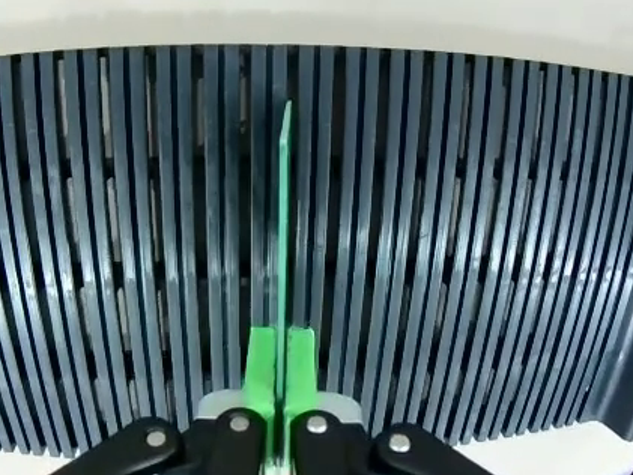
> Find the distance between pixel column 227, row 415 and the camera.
The depth is 10.7 centimeters.
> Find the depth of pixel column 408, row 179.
Looks like 19.4 centimeters.
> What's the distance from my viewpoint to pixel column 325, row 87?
About 17.7 centimeters from the camera.
